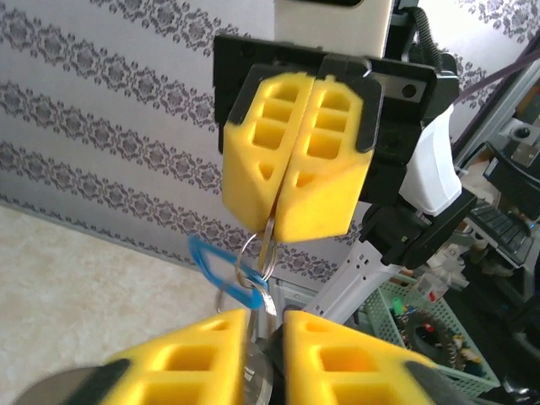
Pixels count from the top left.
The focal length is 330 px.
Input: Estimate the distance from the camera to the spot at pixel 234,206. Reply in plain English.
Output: I'd say 11.9 centimeters.
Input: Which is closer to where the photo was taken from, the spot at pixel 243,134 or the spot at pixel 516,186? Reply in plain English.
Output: I'd say the spot at pixel 243,134.
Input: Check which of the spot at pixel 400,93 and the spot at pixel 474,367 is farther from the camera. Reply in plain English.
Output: The spot at pixel 474,367 sits farther back.
